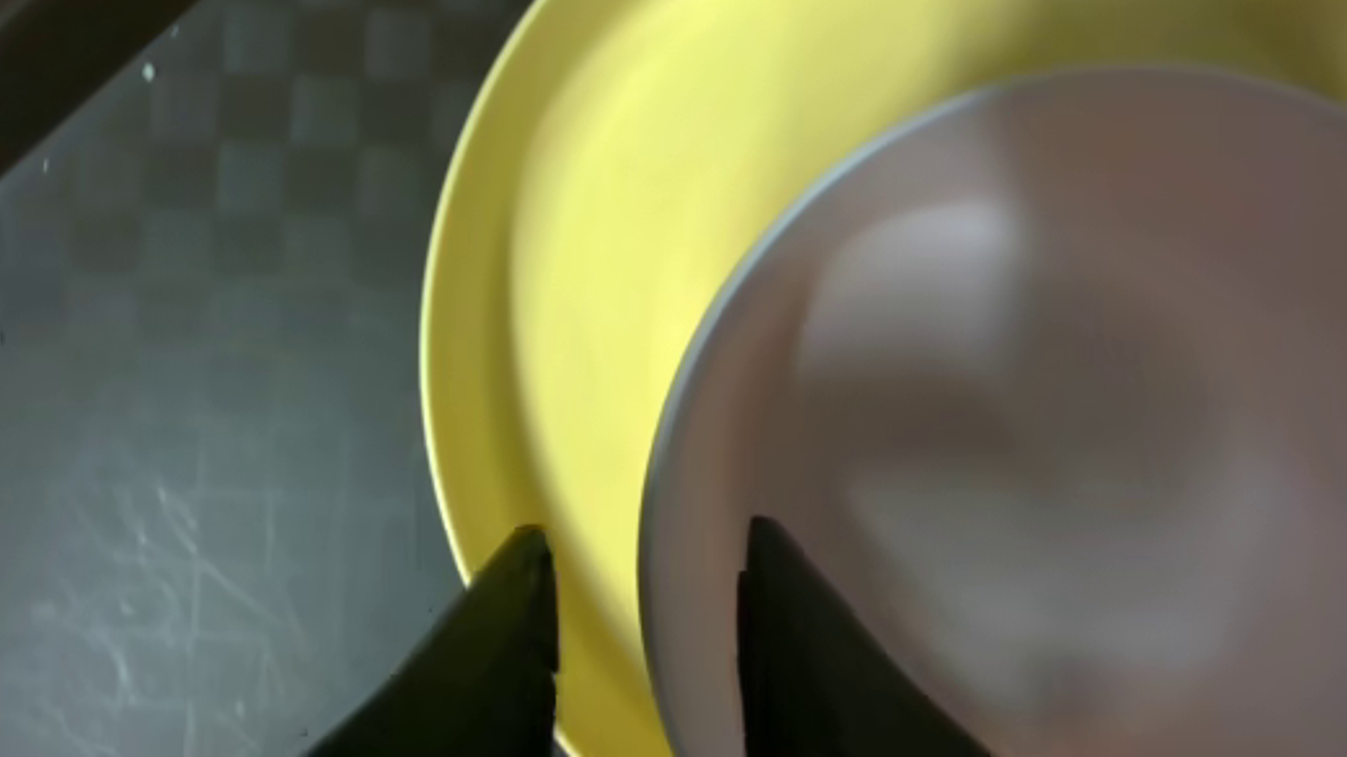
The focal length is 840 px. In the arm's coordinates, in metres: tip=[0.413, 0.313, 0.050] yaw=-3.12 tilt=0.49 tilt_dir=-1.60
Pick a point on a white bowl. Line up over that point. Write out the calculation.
White bowl: pixel (1053, 396)
Going straight down, the gripper lands at: (628, 589)
Error right in the picture: about 0.063 m
Error up in the picture: about 0.021 m
Picture right, in the arm's axes = (cos(yaw), sin(yaw)) = (cos(-3.12), sin(-3.12)) = (-1.000, -0.022)
Picture up, in the arm's axes = (-sin(yaw), cos(yaw)) = (0.022, -1.000)
Move = error right * picture right + error up * picture up = 0.063 * (-1.000, -0.022) + 0.021 * (0.022, -1.000) = (-0.063, -0.022) m
Goal = tip + move = (0.413, 0.313) + (-0.063, -0.022) = (0.350, 0.291) m
Length of the move = sqrt((-0.063)^2 + (-0.022)^2) = 0.067 m
Lined up before the move (within 0.02 m)? 0.067 >= 0.02, so no
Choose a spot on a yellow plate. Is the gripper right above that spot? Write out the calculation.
Yellow plate: pixel (585, 164)
Going straight down, the gripper lands at: (628, 589)
Error right in the picture: about -0.008 m
Error up in the picture: about 0.059 m
Picture right, in the arm's axes = (cos(yaw), sin(yaw)) = (cos(-3.12), sin(-3.12)) = (-1.000, -0.022)
Picture up, in the arm's axes = (-sin(yaw), cos(yaw)) = (0.022, -1.000)
Move = error right * picture right + error up * picture up = -0.008 * (-1.000, -0.022) + 0.059 * (0.022, -1.000) = (0.009, -0.059) m
Goal = tip + move = (0.413, 0.313) + (0.009, -0.059) = (0.422, 0.254) m
Length of the move = sqrt(0.009^2 + (-0.059)^2) = 0.060 m
Lined up (within 0.02 m)? 0.060 >= 0.02, so no
